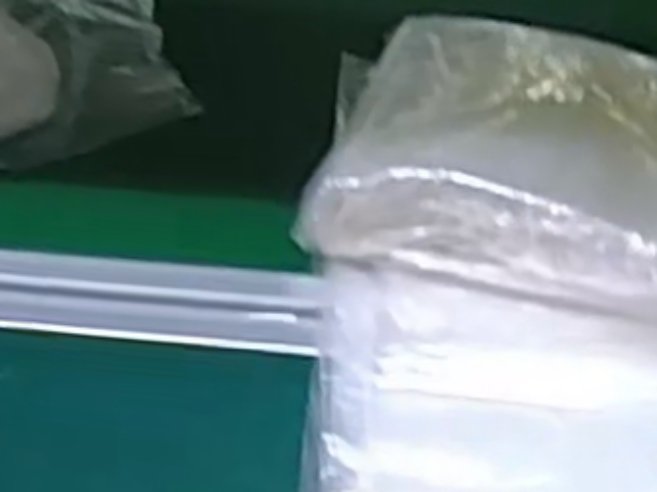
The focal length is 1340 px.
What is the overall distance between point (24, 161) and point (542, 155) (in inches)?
7.76

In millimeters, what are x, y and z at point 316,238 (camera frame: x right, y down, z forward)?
(-5, -3, 498)

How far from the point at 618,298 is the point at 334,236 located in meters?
0.102

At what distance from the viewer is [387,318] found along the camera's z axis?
1.560ft

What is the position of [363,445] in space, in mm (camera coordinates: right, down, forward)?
(11, 65, 435)

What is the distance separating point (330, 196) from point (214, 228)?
0.432 feet

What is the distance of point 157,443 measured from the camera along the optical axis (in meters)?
0.442

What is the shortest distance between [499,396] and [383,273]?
71mm

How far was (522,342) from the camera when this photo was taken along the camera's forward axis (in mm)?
480

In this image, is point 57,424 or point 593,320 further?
point 593,320

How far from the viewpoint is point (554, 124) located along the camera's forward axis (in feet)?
1.682

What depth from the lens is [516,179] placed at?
478 mm

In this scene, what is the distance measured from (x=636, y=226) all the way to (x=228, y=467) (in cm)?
16.0

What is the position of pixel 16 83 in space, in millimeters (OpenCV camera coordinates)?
(-124, -65, 531)

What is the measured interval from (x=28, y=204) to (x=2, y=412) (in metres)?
0.130

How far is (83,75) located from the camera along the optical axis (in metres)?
0.511

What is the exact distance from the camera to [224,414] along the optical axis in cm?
45.0

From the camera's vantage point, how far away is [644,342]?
0.484 metres

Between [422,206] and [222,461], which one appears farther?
[422,206]

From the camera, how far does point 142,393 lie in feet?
1.500
